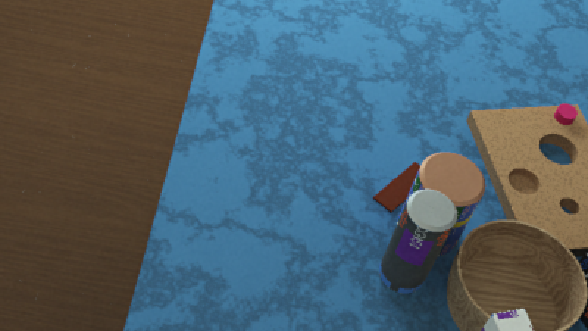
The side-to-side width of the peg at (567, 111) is 2.6 cm.
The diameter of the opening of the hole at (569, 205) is 2.5 cm.
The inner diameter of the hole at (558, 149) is 5.1 cm.
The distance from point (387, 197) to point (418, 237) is 16.9 cm.
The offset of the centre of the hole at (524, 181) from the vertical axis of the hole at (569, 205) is 6.1 cm.
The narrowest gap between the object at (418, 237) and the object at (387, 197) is 5.8 cm.
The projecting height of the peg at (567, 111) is 1.3 cm.
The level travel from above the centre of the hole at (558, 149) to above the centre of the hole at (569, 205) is 9.0 cm.
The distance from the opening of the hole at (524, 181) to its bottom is 1.3 cm.
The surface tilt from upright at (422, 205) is 90°.
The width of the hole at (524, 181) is 4.0 cm.
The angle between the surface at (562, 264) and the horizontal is 87°.
